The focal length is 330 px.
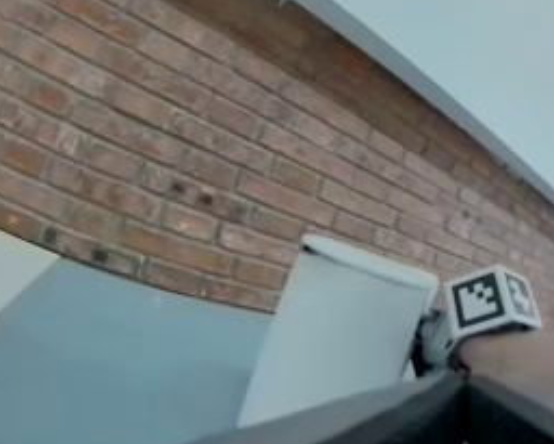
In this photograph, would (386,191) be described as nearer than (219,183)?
No

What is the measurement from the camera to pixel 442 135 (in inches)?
33.32

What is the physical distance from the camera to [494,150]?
0.83 meters

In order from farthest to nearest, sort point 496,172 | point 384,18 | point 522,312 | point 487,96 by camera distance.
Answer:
point 496,172
point 487,96
point 384,18
point 522,312

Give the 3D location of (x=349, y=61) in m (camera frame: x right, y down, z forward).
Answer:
(0.149, -0.393, 0.754)

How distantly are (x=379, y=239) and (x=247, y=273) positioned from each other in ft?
1.14

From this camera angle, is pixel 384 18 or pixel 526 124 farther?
pixel 526 124

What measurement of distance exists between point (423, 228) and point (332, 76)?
49.2 centimetres

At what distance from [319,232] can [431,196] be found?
1.174ft

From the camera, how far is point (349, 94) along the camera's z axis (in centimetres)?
77.0

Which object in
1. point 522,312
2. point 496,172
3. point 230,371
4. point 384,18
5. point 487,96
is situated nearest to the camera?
point 522,312

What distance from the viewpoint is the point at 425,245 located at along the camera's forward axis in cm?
89.5

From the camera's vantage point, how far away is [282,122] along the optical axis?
75.1cm

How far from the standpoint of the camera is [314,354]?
0.28 metres

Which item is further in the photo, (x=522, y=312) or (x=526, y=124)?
(x=526, y=124)

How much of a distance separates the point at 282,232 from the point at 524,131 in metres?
0.78

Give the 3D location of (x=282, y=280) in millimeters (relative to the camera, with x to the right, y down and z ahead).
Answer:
(9, 138, 811)

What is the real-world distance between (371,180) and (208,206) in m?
0.39

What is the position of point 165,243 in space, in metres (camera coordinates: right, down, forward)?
(-0.230, 0.044, 0.735)

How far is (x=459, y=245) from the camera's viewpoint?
36.55 inches

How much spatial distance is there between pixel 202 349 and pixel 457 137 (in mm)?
858

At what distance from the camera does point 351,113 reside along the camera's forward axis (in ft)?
2.56

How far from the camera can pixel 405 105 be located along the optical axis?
0.81 metres
